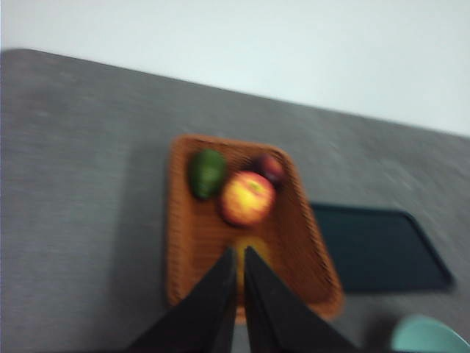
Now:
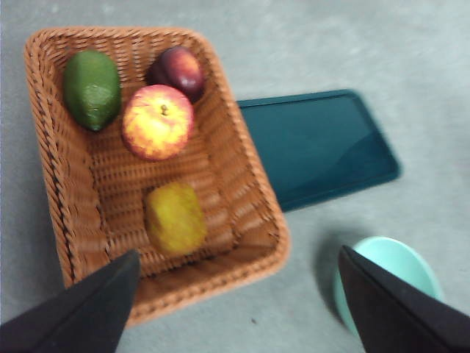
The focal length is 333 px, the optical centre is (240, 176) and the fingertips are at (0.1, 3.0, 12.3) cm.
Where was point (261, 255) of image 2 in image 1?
[315, 302]
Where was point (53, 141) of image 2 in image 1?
[179, 192]
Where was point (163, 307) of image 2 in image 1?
[242, 316]
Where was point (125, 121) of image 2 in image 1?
[226, 191]
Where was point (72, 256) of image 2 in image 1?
[177, 263]
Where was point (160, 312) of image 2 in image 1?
[237, 319]
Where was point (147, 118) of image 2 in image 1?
[242, 188]
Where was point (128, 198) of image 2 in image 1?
[214, 249]
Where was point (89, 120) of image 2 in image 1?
[202, 190]
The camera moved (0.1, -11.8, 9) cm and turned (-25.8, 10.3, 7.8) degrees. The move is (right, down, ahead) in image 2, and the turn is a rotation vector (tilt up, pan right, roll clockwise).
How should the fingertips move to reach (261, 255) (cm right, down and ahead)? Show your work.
In image 1: (315, 302)
Lens distortion: small
Without the rotation = (315, 302) rotated by (25.8, -10.3, -7.8) degrees = (256, 139)
Disparity in y = 139 - 255 = -116 px
Pixels from centre = 139 - 176 = -37 px
Depth = (focal length * move down - pixels from centre * move ahead) / disparity = (333 * (-11.8) - (-37) * 9) / (-116) = (-3929.4 - (-333)) / (-116) = -3596.4 / (-116) = 31.0 cm
Right of the camera = (x - centre x) * depth / focal length = (261 - 240) * 31.0 / 333 = 2.0 cm
Down from the camera = (y - centre y) * depth / focal length = (255 - 176) * 31.0 / 333 = 7.4 cm
Offset = (right, down, depth) - fingertips = (2.0, 7.4, 31.0) - (0.1, 3.0, 12.3) = (1.9, 4.4, 18.7) cm
Between the fingers? no
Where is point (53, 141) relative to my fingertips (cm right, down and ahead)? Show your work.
In image 1: (179, 192)
Lens distortion: small
Without the rotation = (179, 192) rotated by (25.8, -10.3, -7.8) degrees = (98, 45)
Disparity in y = 45 - 141 = -96 px
Pixels from centre = 45 - 176 = -131 px
Depth = (focal length * move down - pixels from centre * move ahead) / disparity = (333 * (-11.8) - (-131) * 9) / (-96) = (-3929.4 - (-1179)) / (-96) = -2750.4 / (-96) = 28.7 cm
Right of the camera = (x - centre x) * depth / focal length = (53 - 240) * 28.7 / 333 = -16.1 cm
Down from the camera = (y - centre y) * depth / focal length = (141 - 176) * 28.7 / 333 = -3.0 cm
Offset = (right, down, depth) - fingertips = (-16.1, -3.0, 28.7) - (0.1, 3.0, 12.3) = (-16.2, -6.0, 16.4) cm
Between the fingers? no
